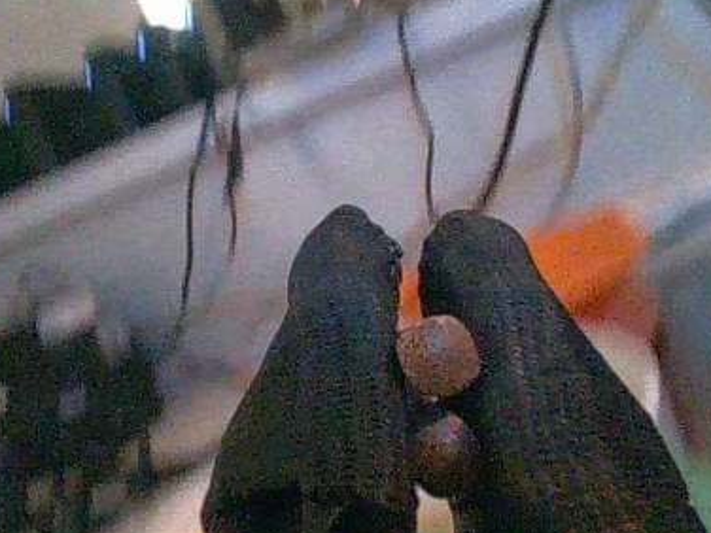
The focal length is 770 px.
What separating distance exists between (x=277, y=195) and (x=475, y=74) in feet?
0.642

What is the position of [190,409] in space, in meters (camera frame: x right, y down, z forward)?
(-0.140, 0.120, 0.659)

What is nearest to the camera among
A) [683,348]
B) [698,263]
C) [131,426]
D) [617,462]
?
[617,462]

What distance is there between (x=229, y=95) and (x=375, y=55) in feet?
0.429

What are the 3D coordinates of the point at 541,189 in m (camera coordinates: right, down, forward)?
(0.143, -0.059, 0.584)

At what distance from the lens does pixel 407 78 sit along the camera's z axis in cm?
58.8

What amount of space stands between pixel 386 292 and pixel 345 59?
0.531 meters

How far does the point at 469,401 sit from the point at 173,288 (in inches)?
25.49

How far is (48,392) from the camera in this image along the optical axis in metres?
0.620

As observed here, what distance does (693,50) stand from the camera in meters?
0.534

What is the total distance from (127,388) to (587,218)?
39.7cm

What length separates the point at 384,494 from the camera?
61mm

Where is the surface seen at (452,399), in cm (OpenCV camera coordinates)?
(0.9, 1.3, 7.5)

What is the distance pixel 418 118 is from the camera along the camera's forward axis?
0.592 meters

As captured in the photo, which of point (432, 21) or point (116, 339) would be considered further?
point (116, 339)

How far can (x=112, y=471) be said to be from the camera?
21.51 inches

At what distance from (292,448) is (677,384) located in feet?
1.151

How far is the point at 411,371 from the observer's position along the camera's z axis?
0.074m

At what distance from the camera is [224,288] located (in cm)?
68.2

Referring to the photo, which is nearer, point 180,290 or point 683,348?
point 683,348

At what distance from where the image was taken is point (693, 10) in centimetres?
52.7

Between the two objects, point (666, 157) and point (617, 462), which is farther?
point (666, 157)

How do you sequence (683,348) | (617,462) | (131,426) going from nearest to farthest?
(617,462) → (683,348) → (131,426)
